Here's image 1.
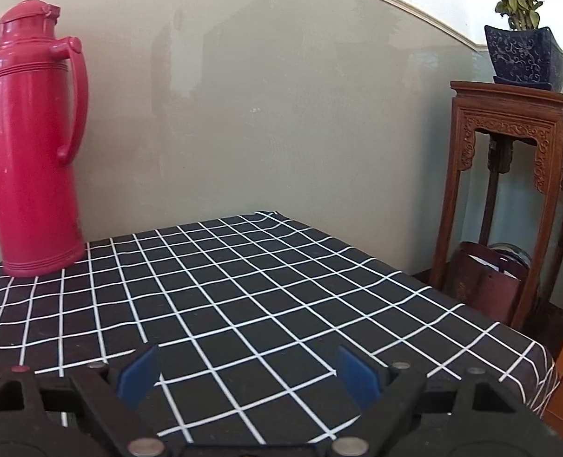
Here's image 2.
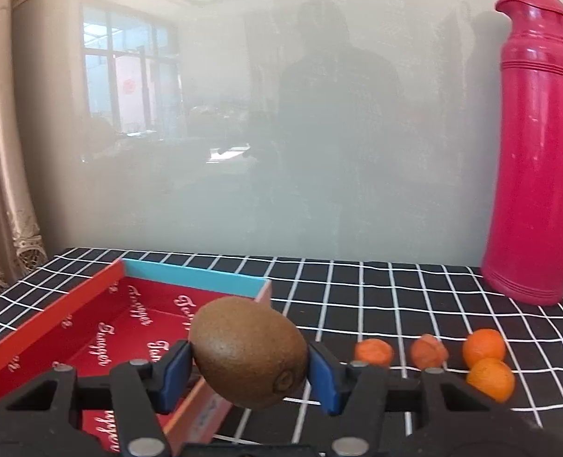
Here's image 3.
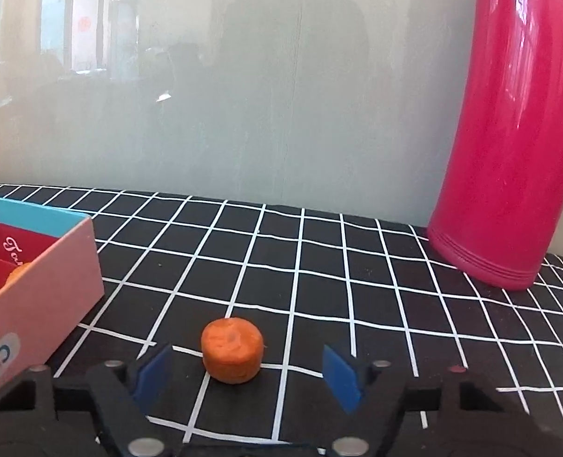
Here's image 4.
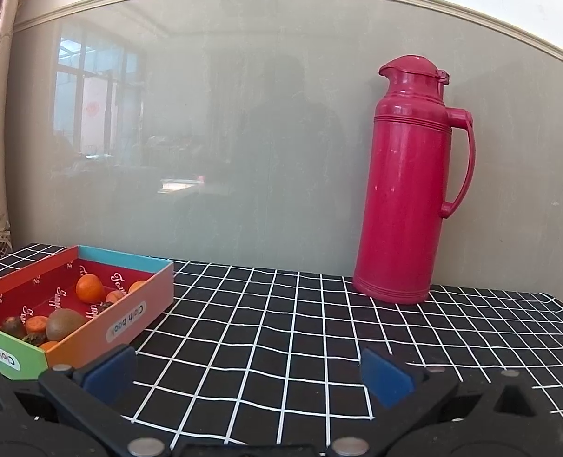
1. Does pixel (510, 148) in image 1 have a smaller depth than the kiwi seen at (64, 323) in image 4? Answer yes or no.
No
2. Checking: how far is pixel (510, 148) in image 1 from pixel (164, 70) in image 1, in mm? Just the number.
950
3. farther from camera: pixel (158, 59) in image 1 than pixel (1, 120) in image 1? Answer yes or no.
Yes
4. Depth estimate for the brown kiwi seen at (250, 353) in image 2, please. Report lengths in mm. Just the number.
111
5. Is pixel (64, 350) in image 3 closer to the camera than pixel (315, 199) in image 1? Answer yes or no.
Yes
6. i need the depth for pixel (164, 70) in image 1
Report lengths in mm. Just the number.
514
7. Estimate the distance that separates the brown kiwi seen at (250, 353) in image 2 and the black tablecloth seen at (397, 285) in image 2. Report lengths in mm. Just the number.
320
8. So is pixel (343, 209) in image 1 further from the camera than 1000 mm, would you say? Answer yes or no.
No
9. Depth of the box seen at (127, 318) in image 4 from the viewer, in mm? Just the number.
319
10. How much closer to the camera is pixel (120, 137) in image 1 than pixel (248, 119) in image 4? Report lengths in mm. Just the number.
90
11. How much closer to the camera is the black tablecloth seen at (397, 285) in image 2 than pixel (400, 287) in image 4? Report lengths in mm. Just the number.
111
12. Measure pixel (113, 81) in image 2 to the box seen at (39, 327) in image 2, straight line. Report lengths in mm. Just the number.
416
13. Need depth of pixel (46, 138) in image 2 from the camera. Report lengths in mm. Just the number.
535
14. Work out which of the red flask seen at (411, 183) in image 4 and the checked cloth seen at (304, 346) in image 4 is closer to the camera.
checked cloth
